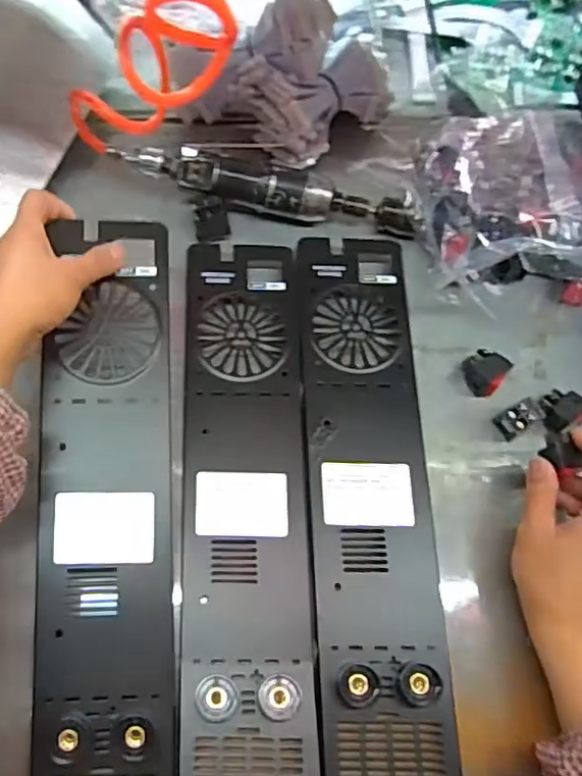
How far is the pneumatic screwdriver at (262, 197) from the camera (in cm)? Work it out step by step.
Edge pixels: (107, 153), (420, 225)
True size across the line of sight: about 29.6 cm
Apparent size = sqrt((420 - 107)^2 + (225 - 153)^2) = 321 px
Focal length: about 600 px
Distance = focal length * true size / apparent size = 600 * 29.6 / 321 = 55.3 cm
